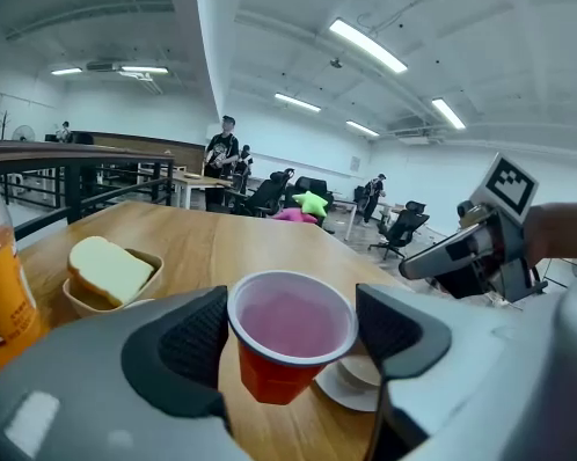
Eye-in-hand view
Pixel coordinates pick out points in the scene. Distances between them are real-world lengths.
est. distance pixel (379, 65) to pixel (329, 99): 206.9cm
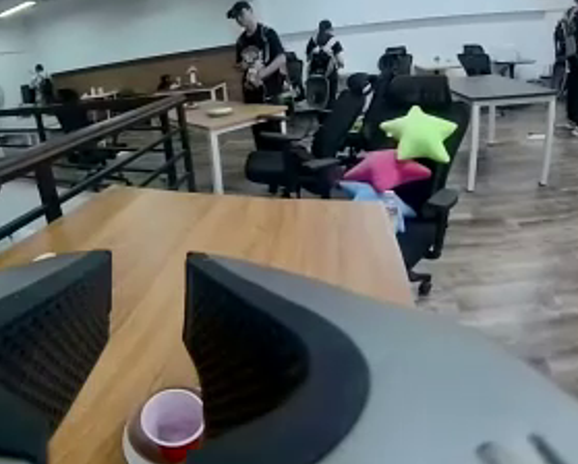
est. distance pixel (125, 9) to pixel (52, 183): 604.0cm
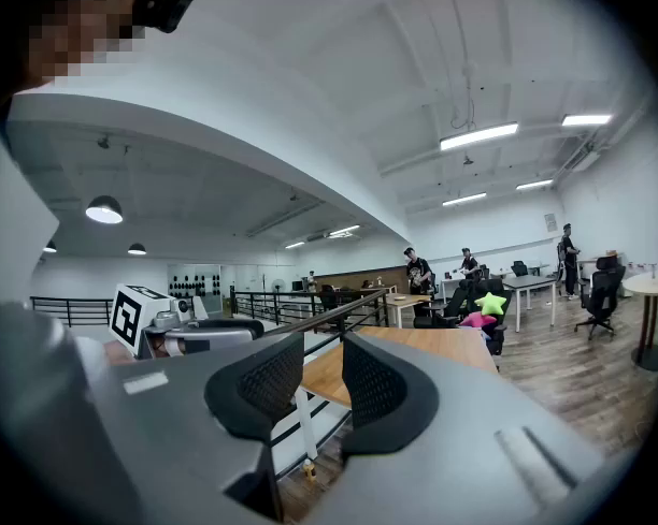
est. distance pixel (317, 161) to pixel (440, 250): 561.5cm
